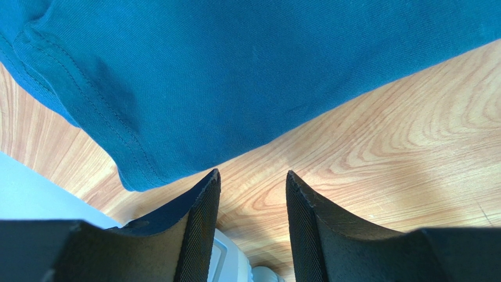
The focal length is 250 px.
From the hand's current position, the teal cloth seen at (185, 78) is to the left.
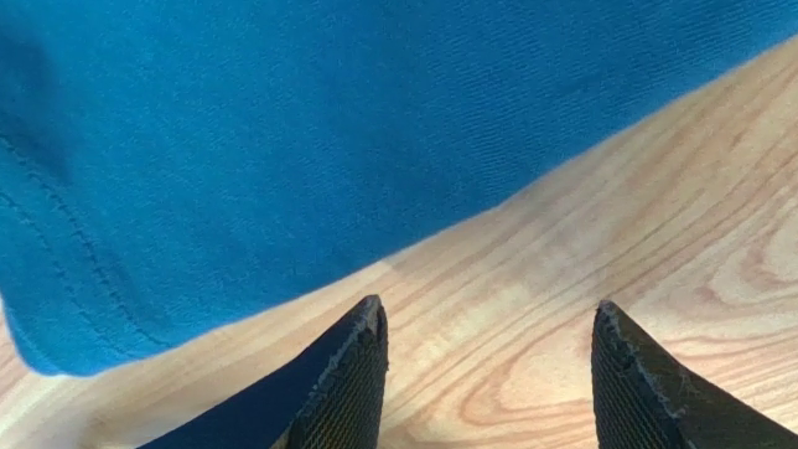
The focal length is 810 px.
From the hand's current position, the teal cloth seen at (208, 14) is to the left.
